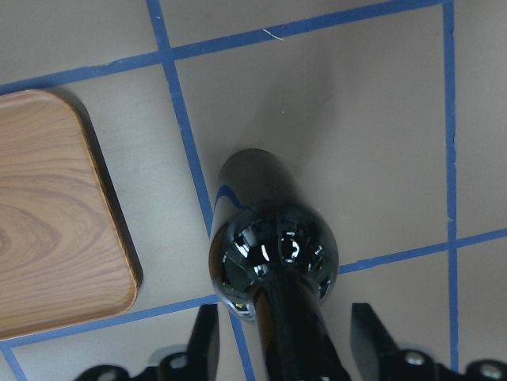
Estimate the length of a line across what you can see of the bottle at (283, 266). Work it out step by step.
True span ~ 6.9 cm
Edges: (210, 273), (337, 261)
Apparent span = sqrt((337 - 210)**2 + (273 - 261)**2) = 128 px
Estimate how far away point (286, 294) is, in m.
0.155
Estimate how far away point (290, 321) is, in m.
0.140
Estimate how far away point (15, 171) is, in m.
0.325
